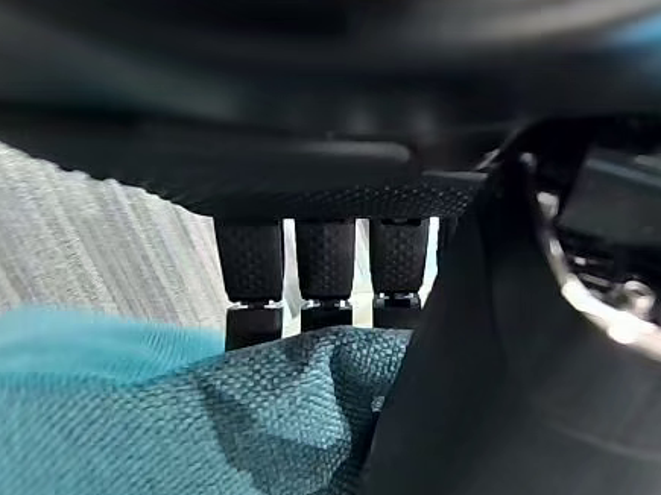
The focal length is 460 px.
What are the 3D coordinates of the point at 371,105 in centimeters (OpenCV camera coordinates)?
(0.6, -1.9, 6.4)

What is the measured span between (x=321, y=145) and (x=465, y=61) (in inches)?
0.99

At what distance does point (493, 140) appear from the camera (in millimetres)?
67

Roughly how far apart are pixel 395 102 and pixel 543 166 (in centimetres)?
2.3

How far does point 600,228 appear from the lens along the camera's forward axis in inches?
2.47

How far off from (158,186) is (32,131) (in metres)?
0.022

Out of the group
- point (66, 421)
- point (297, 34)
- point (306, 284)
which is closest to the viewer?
point (297, 34)

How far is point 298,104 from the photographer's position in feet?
0.210

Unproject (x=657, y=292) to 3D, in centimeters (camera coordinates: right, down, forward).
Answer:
(4.6, 0.6, 6.1)

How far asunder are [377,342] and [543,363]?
0.049 metres

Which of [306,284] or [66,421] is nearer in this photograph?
[66,421]

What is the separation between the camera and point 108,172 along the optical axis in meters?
0.078

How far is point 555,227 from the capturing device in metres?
0.063

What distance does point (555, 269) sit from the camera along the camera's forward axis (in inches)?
2.28

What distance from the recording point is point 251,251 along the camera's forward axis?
122 millimetres

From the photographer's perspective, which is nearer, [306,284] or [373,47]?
[373,47]

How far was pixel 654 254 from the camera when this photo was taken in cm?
6.3

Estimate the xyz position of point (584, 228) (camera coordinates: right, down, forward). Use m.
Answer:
(0.036, -0.003, 0.063)

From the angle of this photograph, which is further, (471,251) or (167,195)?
(167,195)

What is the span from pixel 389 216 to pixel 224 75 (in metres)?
0.050

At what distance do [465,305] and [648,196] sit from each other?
0.029 meters

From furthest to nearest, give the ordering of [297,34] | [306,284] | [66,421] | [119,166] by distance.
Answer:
[306,284] → [66,421] → [119,166] → [297,34]

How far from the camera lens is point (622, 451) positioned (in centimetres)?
5.9
